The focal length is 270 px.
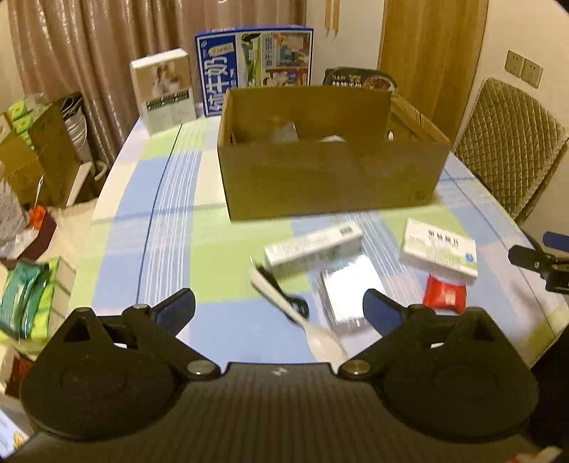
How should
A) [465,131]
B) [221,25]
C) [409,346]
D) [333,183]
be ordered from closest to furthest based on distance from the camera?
1. [409,346]
2. [333,183]
3. [465,131]
4. [221,25]

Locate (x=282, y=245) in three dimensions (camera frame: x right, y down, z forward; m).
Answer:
(0.005, 0.025, 0.310)

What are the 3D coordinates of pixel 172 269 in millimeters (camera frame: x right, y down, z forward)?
(-140, 60, 328)

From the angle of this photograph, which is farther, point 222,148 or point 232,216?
point 232,216

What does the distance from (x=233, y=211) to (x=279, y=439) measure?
0.334m

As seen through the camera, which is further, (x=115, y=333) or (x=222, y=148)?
(x=222, y=148)

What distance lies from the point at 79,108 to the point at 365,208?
148.6 cm

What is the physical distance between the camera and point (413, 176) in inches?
13.96

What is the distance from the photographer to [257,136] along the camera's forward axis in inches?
19.57

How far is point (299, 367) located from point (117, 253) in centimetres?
37.7

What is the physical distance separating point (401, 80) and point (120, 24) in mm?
1336

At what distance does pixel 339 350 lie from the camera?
257 millimetres

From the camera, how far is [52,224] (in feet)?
2.373

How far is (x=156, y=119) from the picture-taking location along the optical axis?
54.4 centimetres

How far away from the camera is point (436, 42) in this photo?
0.592m

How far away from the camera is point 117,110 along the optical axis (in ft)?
3.995

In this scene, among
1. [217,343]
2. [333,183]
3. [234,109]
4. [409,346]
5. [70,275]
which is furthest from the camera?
[70,275]

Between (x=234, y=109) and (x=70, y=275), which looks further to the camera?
(x=70, y=275)

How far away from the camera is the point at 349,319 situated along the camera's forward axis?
255 millimetres

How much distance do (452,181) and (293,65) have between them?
1.490 feet

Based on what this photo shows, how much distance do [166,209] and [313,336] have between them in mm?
301

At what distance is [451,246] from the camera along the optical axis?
313 millimetres

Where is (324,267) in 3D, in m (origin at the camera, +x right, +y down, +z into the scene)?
(0.060, 0.055, 0.334)
